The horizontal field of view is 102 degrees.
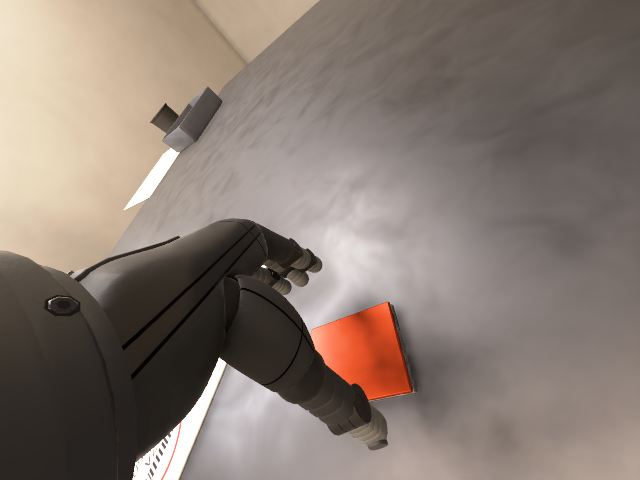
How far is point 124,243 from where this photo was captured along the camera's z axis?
0.830 meters

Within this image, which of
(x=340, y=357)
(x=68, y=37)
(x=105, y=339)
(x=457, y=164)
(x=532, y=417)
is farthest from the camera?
(x=68, y=37)

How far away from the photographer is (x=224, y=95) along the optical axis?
3.549ft

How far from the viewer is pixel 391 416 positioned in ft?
0.451

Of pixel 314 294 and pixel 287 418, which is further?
pixel 314 294

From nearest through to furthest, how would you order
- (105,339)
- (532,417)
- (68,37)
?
(105,339) < (532,417) < (68,37)

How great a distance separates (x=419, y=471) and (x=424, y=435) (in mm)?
14

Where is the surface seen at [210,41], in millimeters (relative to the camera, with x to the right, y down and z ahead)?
(-834, -1512, 1979)

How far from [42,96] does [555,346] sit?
6.789ft

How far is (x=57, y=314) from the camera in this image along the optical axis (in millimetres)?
36

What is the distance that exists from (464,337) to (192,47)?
97.25 inches

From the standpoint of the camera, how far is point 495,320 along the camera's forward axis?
130mm

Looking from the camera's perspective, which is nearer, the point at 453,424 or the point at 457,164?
the point at 453,424

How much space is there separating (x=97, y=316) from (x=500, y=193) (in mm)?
194

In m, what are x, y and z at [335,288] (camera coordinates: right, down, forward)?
(0.012, 0.038, 0.204)

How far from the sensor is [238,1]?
1813 millimetres

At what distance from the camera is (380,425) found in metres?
0.106

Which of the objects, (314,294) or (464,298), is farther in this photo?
(314,294)

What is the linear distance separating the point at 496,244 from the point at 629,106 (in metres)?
0.101

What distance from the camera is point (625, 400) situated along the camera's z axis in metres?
0.094

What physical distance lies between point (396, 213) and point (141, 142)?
75.96 inches

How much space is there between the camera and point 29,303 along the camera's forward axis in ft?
0.115

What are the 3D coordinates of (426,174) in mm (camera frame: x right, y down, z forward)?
(84, -51, 204)
